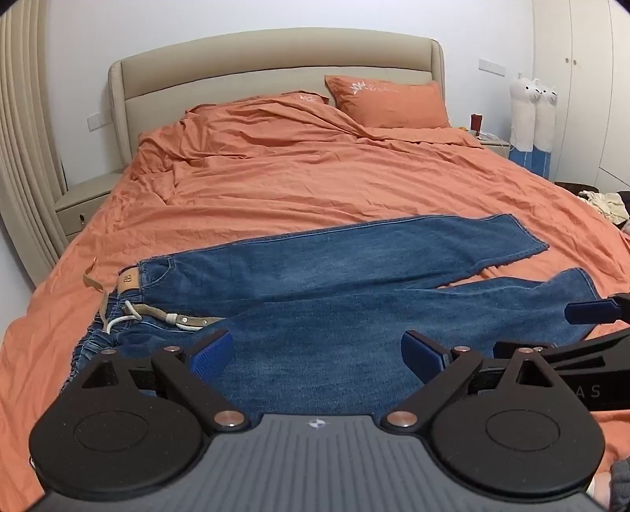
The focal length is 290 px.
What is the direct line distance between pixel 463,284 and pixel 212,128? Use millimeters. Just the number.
1094
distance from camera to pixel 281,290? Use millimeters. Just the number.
480
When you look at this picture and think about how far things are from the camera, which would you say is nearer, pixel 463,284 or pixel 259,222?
pixel 463,284
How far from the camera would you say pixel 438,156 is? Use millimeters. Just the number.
1006
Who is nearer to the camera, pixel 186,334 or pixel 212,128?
pixel 186,334
